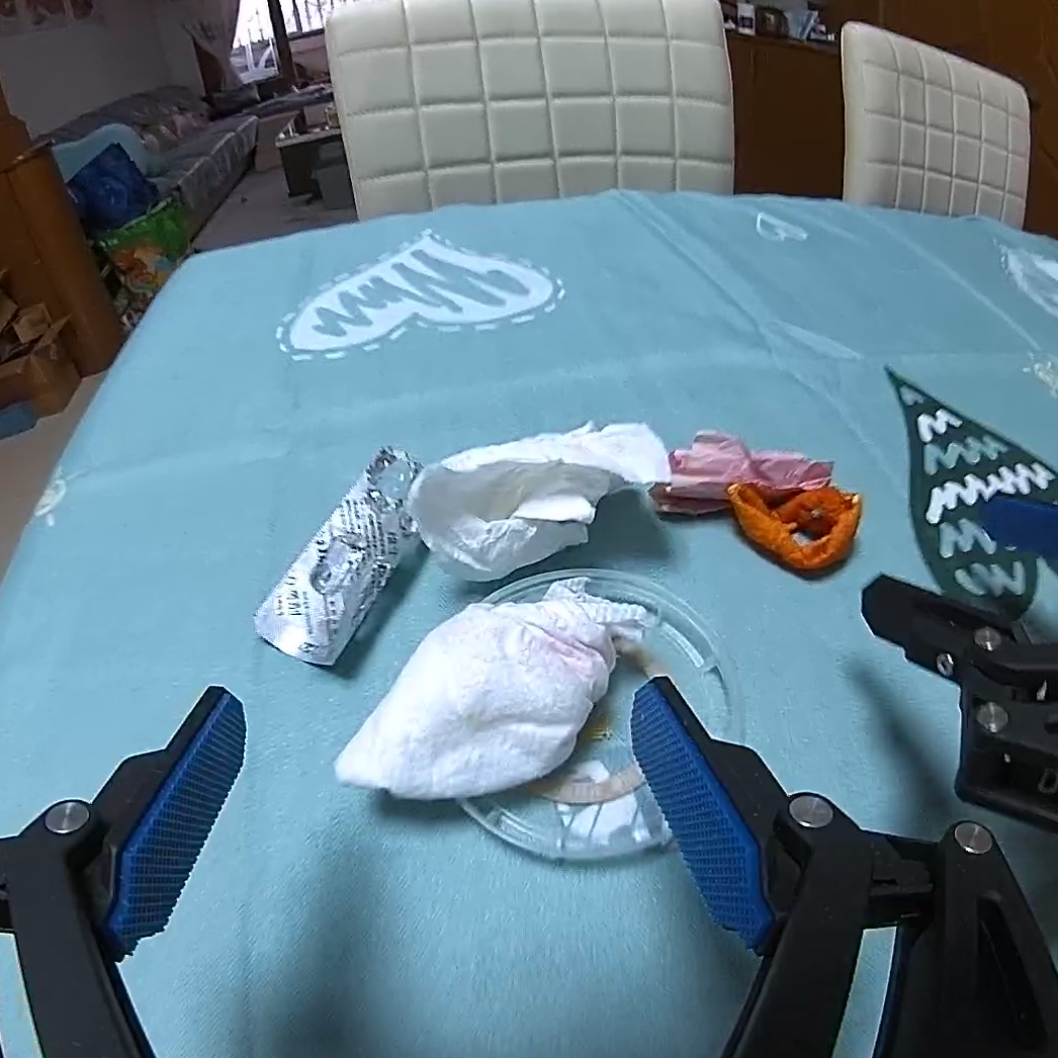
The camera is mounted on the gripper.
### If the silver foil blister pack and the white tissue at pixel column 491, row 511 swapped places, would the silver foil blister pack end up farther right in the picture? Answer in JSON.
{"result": "yes"}

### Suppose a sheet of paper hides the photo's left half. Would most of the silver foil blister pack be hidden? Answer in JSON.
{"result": "yes"}

